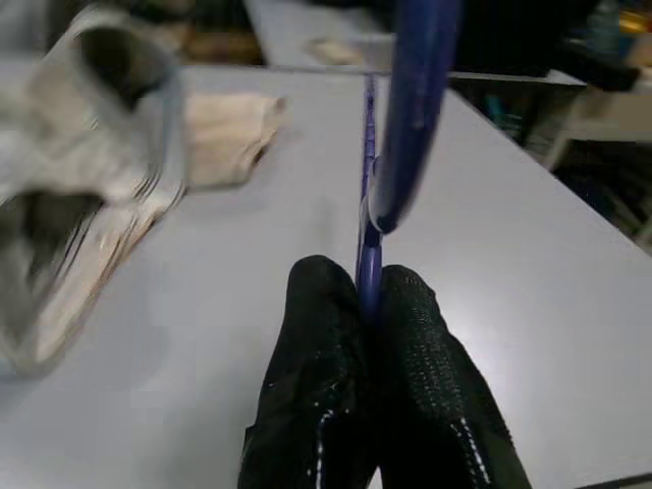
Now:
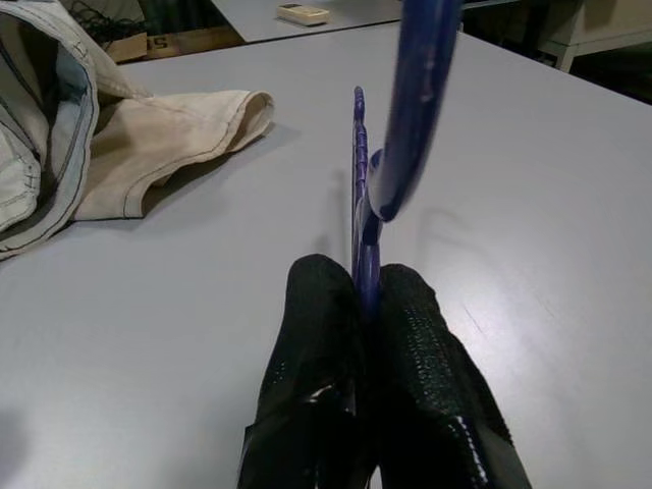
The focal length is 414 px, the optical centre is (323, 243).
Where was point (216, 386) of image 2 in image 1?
[175, 357]
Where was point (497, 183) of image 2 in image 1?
[439, 246]
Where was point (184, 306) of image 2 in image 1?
[165, 292]
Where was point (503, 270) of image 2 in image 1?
hidden
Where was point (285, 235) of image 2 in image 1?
[258, 253]
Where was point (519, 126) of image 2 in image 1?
[477, 201]
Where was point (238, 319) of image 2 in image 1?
[204, 311]
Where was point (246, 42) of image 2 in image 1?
[273, 67]
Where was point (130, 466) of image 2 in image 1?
[101, 399]
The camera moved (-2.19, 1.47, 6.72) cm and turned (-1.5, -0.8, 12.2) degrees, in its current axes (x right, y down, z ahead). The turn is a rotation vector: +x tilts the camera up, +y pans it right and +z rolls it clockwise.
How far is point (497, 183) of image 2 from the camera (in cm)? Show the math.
Same point in image 1: (439, 246)
Lens distortion: small
Corrected for the turn = (439, 246) rotated by (1.5, 0.8, -12.2) degrees = (442, 210)
Disparity in x = 442 - 497 = -55 px
Pixels from centre = 442 - 323 = 119 px
Depth = (focal length * move right - pixels from centre * move ahead) / disparity = (414 * (-2.19) - 119 * 6.72) / (-55) = (-906.66 - 799.68) / (-55) = -1706.34 / (-55) = 31.0 cm
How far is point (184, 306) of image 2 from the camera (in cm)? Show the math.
Same point in image 1: (165, 292)
Lens distortion: small
Corrected for the turn = (165, 292) rotated by (1.5, 0.8, -12.2) degrees = (185, 312)
Disparity in y = 312 - 306 = 6 px, too small to triangulate
Estimated depth ~ 23.0 cm
